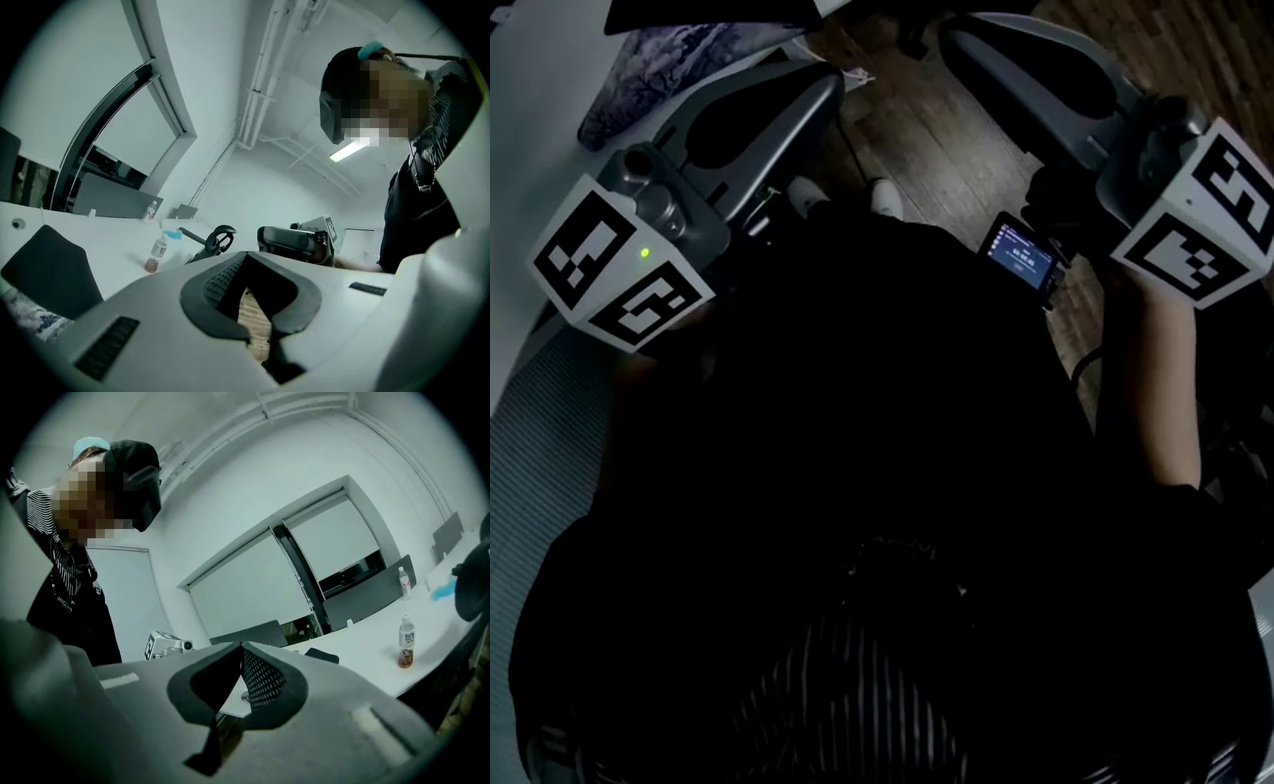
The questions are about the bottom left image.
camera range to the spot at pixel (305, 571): 37 in.
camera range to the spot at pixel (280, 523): 39 in.
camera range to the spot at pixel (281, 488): 30 in.
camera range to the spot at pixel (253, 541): 41 in.
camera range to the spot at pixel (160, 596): 45 in.
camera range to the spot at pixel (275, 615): 40 in.
